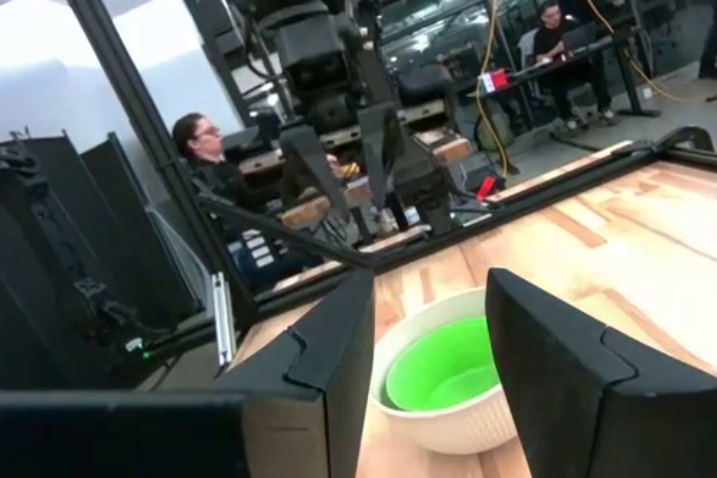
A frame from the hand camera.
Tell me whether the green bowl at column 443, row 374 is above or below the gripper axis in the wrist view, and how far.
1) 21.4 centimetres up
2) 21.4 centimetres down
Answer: 2) 21.4 centimetres down
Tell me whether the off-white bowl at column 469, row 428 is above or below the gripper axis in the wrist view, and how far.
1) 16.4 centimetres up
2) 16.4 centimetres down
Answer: 2) 16.4 centimetres down
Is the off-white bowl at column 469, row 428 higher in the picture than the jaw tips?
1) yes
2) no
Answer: 2) no
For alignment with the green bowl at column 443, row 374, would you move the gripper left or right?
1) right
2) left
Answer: 1) right
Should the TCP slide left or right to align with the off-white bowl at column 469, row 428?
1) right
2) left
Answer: 1) right
